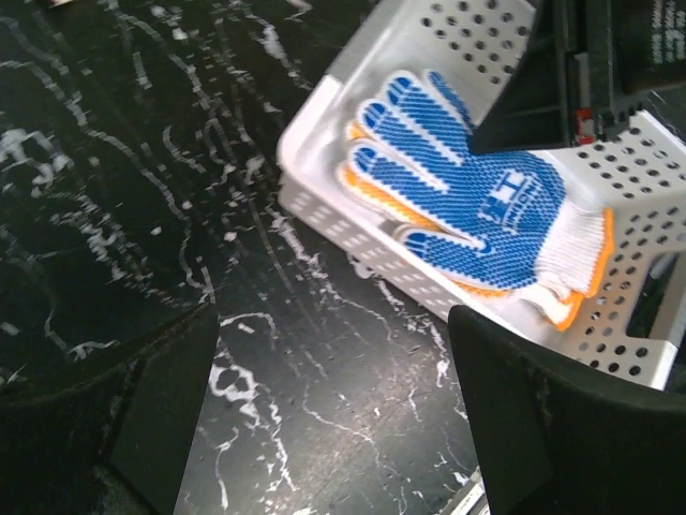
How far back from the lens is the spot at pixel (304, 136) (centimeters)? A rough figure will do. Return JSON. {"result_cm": 23}
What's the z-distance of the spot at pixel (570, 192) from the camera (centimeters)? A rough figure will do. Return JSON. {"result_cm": 38}
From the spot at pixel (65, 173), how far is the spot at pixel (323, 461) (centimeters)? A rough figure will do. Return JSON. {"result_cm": 26}
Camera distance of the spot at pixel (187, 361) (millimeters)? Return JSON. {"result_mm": 120}
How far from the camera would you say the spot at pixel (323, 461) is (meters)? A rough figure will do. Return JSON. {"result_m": 0.29}
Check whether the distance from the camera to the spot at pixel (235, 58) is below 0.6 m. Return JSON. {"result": true}
